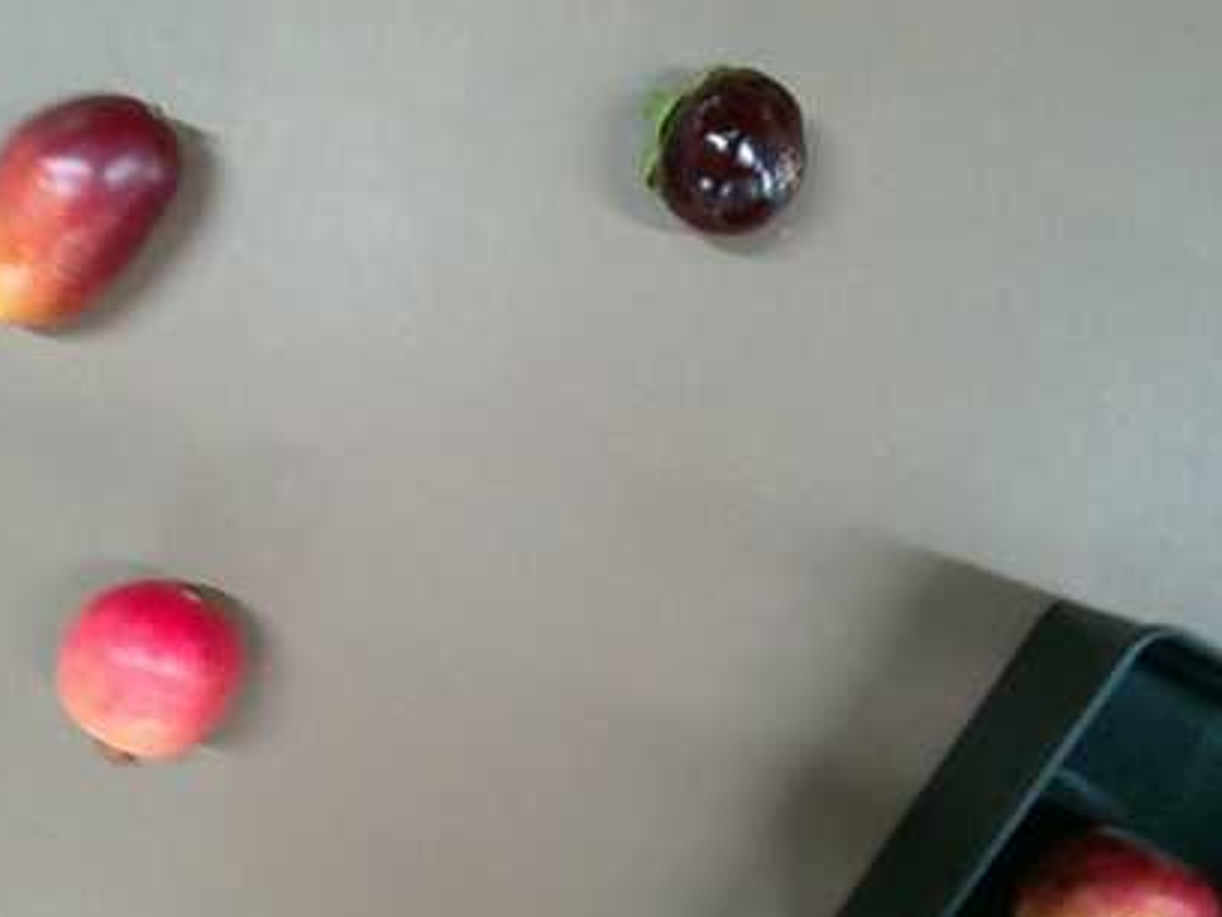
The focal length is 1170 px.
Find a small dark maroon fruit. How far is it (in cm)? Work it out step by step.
Location: (726, 157)
Edge pixels: (724, 67), (724, 232)
Apparent size = 232 - 67 = 165 px
Real size ≈ 6.0 cm
Distance = focal length · real size / apparent size = 1170 · 6.0 / 165 = 42.5 cm
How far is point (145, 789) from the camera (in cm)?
58.6
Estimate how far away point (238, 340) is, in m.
0.529
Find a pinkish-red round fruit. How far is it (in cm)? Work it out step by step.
Location: (154, 651)
Edge pixels: (83, 731), (215, 599)
Apparent size = √((215 - 83)² + (731 - 599)²) = 187 px
Real size ≈ 8.1 cm
Distance = focal length · real size / apparent size = 1170 · 8.1 / 187 = 50.7 cm
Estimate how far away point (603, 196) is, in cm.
49.6
